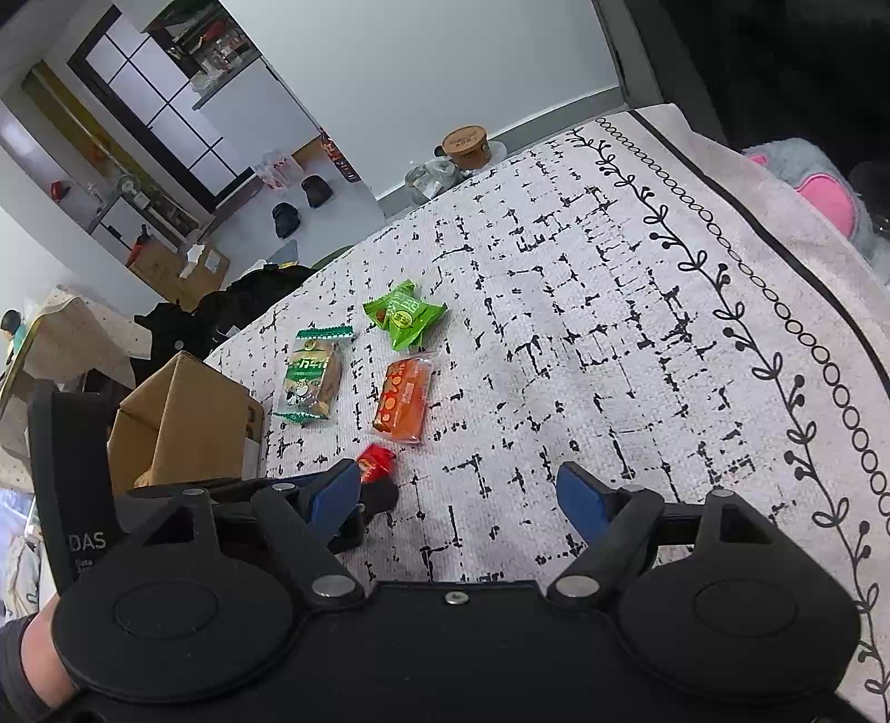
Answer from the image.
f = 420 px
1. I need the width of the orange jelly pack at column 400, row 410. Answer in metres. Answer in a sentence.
It measures about 0.028 m.
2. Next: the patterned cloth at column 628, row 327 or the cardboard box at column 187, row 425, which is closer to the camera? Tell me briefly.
the patterned cloth
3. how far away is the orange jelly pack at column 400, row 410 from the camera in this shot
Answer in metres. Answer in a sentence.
I'd say 0.242 m.
